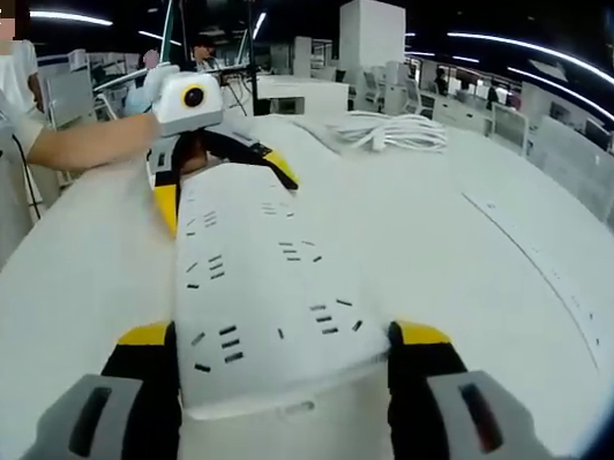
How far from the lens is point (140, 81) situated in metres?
0.577

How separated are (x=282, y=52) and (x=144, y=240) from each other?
6.098 meters

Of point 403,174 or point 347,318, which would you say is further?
point 403,174

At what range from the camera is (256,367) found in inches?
3.39

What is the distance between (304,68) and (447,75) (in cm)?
327.3

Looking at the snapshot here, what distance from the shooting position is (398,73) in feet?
10.051

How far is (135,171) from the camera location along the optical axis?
12.32 inches

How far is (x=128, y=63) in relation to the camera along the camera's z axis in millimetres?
3666

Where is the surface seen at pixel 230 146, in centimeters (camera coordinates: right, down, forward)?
(-8.6, -9.5, 25.7)

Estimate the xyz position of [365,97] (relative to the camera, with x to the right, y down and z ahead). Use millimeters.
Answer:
(1104, -2378, 3861)

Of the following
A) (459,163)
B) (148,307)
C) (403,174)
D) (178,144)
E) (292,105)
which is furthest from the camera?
(292,105)

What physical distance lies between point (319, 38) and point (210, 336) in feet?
20.299

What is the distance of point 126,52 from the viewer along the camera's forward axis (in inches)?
136.53

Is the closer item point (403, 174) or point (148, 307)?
point (148, 307)

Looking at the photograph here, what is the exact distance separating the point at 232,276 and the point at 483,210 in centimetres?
29.2

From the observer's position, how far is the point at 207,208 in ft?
0.599

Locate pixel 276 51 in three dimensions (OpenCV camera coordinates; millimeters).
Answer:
(-622, -4212, 4585)

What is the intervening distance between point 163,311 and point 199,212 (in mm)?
83

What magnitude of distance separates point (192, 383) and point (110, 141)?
403 mm

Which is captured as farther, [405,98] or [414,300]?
[405,98]

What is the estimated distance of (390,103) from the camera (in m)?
3.251

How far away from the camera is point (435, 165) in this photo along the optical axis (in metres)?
0.350

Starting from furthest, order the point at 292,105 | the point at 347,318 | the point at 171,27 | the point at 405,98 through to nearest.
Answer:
the point at 405,98 → the point at 292,105 → the point at 171,27 → the point at 347,318
